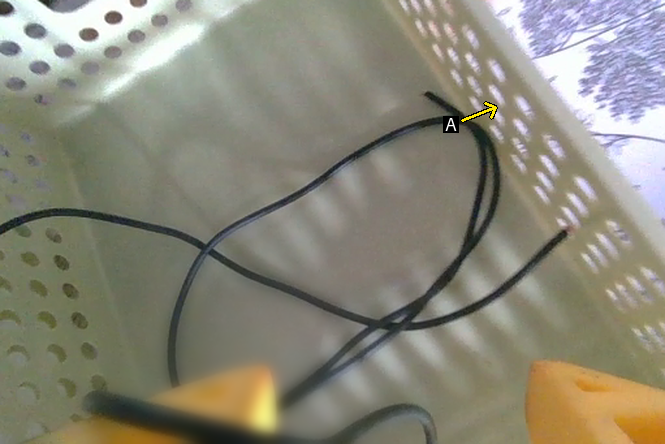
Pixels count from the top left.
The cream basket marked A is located 11.3 cm from the end effector's fingertips.
